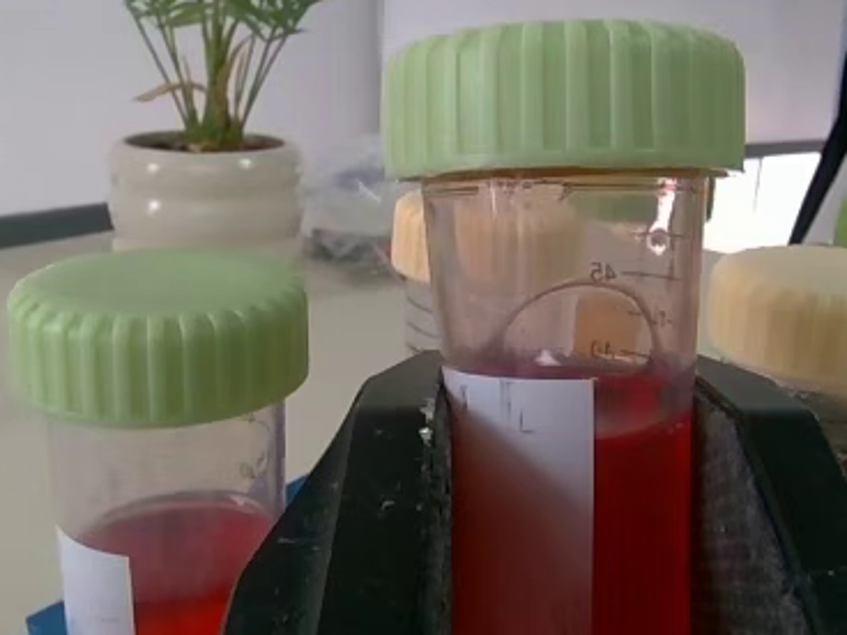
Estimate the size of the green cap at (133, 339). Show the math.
Real span ≈ 3.4 cm
Edges: (10, 339), (307, 339)
Span in pixels = 307 − 10 = 297 px
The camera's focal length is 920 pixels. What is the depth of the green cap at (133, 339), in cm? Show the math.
Distance = focal length × real span ÷ span in pixels = 920 × 3.4 ÷ 297 = 10.5 cm
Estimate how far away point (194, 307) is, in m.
0.11
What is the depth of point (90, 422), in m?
0.10
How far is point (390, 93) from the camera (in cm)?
8.1
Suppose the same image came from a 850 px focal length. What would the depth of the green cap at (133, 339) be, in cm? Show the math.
Distance = focal length × real span ÷ span in pixels = 850 × 3.4 ÷ 297 = 9.7 cm
